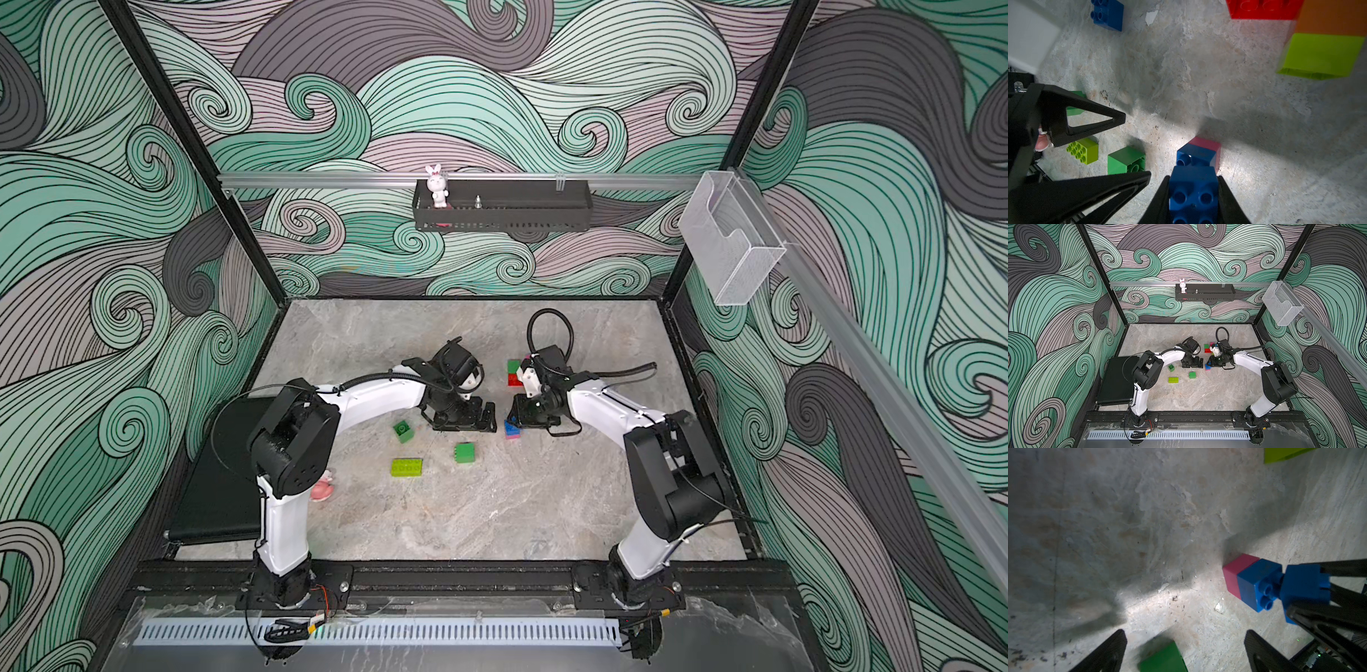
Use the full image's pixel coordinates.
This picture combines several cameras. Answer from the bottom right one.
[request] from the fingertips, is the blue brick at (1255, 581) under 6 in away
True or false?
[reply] true
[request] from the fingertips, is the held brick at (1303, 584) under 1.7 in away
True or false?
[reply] false
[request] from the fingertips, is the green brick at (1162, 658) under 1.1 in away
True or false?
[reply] false
